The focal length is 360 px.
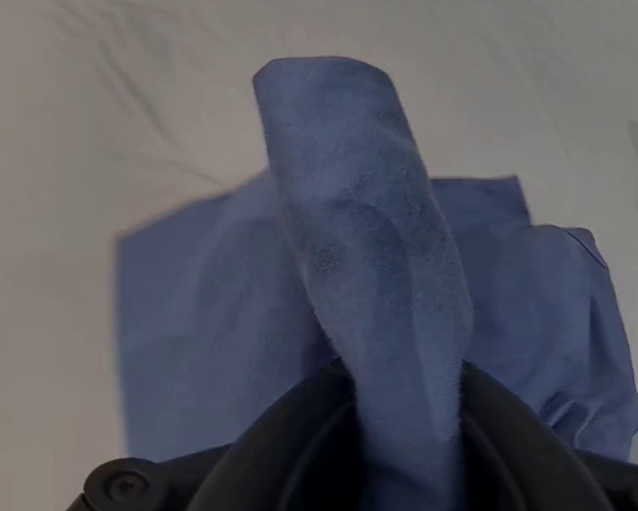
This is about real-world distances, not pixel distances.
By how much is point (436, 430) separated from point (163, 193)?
199mm

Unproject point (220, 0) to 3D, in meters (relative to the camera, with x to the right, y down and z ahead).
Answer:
(-0.098, -0.212, 0.258)

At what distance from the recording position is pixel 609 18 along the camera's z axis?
0.23m

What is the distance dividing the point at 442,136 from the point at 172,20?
25.0 centimetres

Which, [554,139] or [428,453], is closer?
[428,453]

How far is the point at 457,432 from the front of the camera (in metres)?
0.07

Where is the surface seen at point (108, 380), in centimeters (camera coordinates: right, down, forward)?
(-12.4, 7.6, 18.6)

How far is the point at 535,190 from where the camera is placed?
0.637 ft

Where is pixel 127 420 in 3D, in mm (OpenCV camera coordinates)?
(-111, 95, 179)

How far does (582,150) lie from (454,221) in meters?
0.12

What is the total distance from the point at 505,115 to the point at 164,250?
0.23 m

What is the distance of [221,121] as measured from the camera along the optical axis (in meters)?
0.22

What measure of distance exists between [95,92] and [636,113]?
45.1 centimetres

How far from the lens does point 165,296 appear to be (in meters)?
0.20

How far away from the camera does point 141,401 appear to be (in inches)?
7.17

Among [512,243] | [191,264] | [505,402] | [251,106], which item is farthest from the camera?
[251,106]

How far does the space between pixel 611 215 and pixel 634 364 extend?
0.10 m

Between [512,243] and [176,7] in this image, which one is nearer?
[512,243]

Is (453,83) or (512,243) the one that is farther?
(453,83)

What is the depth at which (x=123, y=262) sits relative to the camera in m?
0.20

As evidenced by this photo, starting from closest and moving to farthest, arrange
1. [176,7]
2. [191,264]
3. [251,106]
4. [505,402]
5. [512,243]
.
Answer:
[505,402], [512,243], [191,264], [251,106], [176,7]

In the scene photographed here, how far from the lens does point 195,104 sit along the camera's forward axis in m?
0.23

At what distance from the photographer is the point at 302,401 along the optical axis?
8.6 cm
